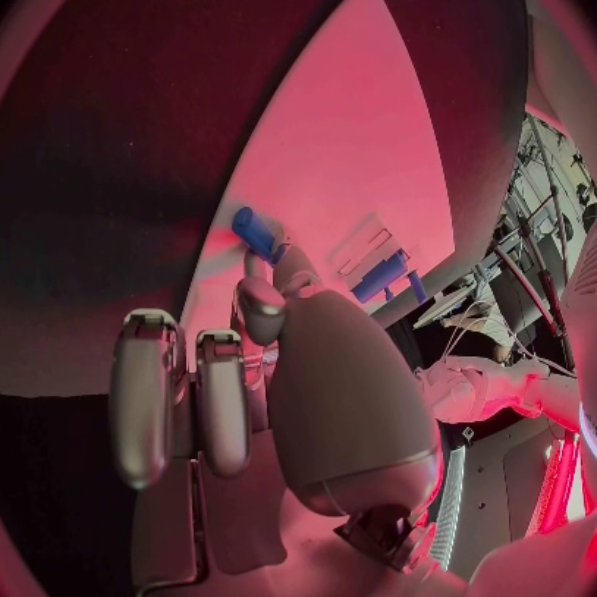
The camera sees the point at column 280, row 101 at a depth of 0.069 meters.
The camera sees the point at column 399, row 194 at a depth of 0.141 meters.
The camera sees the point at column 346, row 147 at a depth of 0.097 meters.
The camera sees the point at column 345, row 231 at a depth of 0.156 meters.
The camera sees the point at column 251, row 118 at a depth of 0.074 meters.
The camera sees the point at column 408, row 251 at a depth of 0.231 meters.
